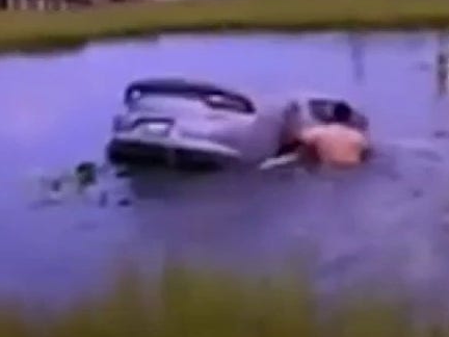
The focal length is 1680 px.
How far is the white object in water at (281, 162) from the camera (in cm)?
1481.2
